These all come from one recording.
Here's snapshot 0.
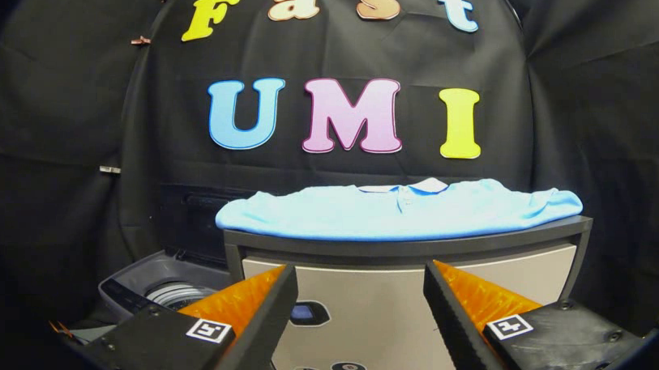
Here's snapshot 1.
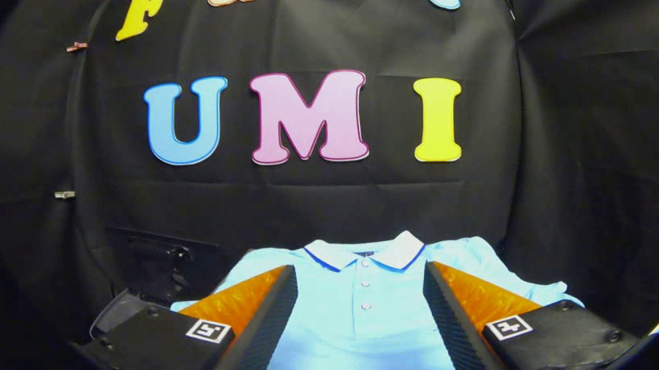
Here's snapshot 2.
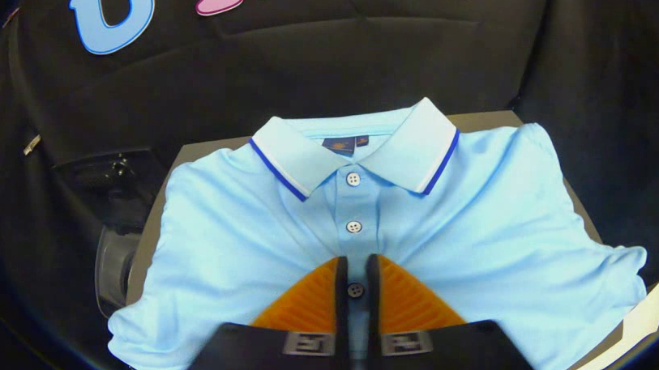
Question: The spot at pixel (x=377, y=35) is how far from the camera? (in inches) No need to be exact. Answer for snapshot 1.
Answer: Roughly 28 inches.

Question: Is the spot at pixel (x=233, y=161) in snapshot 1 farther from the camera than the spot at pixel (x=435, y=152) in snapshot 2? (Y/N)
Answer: Y.

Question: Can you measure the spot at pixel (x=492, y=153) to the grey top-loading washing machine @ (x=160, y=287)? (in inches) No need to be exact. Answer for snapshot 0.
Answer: Roughly 47 inches.

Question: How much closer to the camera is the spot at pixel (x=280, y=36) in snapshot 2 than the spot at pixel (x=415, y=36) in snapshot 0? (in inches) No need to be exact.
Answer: 14 inches.

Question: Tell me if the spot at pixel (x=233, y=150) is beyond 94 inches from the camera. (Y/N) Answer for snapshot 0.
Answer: N.

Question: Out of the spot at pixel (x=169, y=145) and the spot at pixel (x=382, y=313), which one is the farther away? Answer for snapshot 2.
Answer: The spot at pixel (x=169, y=145).

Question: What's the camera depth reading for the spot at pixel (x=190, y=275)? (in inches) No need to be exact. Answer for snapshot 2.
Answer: Roughly 6 inches.

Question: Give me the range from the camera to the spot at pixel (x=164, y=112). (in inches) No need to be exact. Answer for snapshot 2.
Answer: Roughly 24 inches.

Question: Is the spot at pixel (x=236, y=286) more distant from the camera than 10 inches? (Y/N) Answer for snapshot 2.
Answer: N.

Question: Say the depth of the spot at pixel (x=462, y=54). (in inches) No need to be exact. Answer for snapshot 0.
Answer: Roughly 33 inches.

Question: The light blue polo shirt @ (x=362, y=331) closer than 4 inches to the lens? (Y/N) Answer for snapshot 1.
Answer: N.

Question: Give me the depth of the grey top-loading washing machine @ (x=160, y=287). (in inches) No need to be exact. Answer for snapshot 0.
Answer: Roughly 21 inches.

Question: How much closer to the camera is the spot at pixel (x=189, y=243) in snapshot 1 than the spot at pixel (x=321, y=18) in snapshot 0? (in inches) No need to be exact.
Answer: 18 inches.

